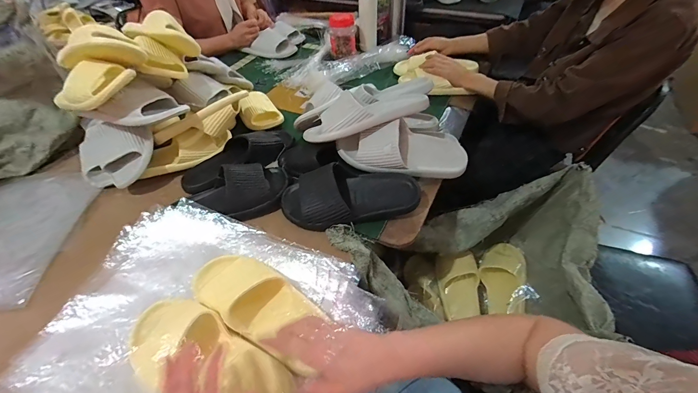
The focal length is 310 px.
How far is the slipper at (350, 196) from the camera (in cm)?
62.7
